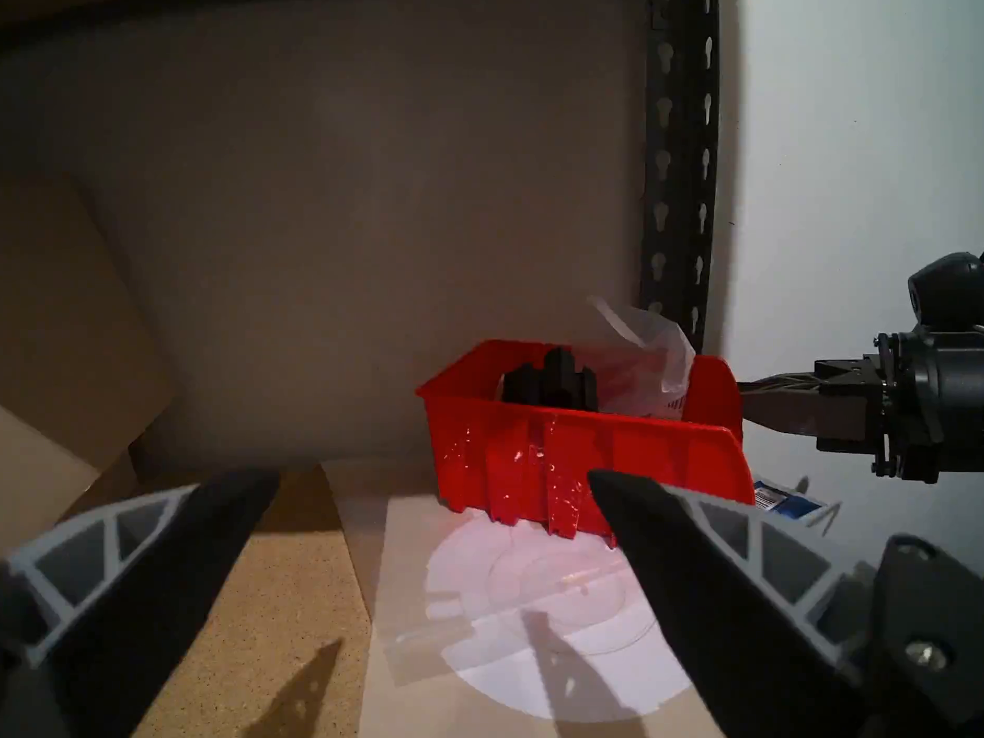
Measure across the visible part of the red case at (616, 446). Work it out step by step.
Physical size ≈ 14.5 cm
Edge pixels: (430, 433), (744, 456)
Size in the image = √((744 - 430)² + (456 - 433)²) = 315 px
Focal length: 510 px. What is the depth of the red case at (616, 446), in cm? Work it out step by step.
Distance = focal length · physical size / size in the image = 510 · 14.5 / 315 = 23.5 cm
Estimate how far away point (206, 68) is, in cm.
33.4
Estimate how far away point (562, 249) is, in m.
0.39
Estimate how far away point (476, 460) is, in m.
0.26
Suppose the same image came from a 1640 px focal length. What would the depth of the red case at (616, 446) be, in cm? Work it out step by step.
Distance = focal length · physical size / size in the image = 1640 · 14.5 / 315 = 75.5 cm
